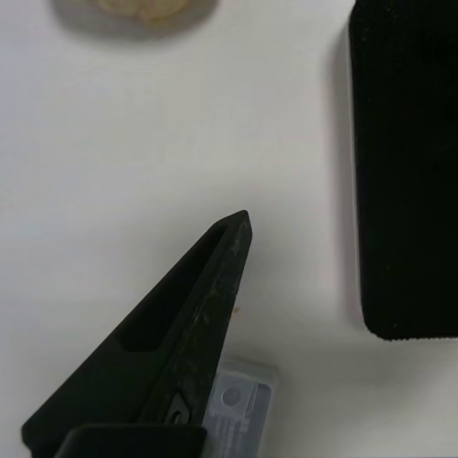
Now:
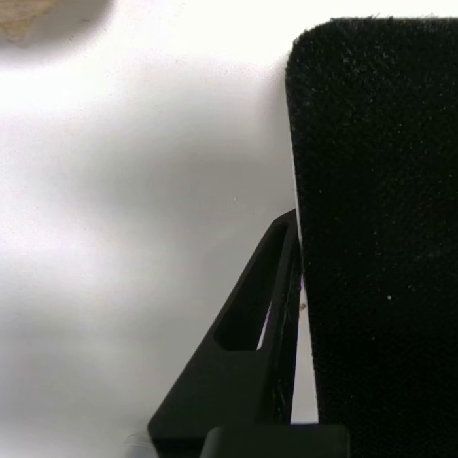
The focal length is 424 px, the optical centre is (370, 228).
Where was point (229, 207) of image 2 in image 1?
[295, 143]
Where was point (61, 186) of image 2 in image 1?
[176, 137]
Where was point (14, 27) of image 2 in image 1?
[157, 23]
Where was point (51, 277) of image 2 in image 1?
[163, 212]
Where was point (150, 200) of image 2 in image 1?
[238, 142]
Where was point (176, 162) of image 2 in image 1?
[258, 111]
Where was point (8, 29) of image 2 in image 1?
[154, 25]
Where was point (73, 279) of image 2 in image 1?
[179, 213]
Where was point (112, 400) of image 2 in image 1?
hidden
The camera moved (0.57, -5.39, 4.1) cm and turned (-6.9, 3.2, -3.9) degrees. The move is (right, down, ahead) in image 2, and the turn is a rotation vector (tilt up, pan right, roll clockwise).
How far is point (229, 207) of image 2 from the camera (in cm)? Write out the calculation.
Same point in image 1: (295, 143)
Lens distortion: small
Without the rotation = (295, 143) rotated by (6.9, -3.2, 3.9) degrees = (275, 81)
Shift in y = 81 - 207 = -126 px
Pixels from centre = 81 - 228 = -147 px
Depth = (focal length * move down - pixels from centre * move ahead) / shift = (424 * (-5.39) - (-147) * 4.1) / (-126) = (-2285.36 - (-602.7)) / (-126) = -1682.66 / (-126) = 13.4 cm
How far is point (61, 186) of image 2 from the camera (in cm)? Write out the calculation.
Same point in image 1: (176, 137)
Lens distortion: small
Without the rotation = (176, 137) rotated by (6.9, -3.2, 3.9) degrees = (148, 64)
Shift in y = 64 - 186 = -122 px
Pixels from centre = 64 - 228 = -164 px
Depth = (focal length * move down - pixels from centre * move ahead) / shift = (424 * (-5.39) - (-164) * 4.1) / (-122) = (-2285.36 - (-672.4)) / (-122) = -1612.96 / (-122) = 13.2 cm
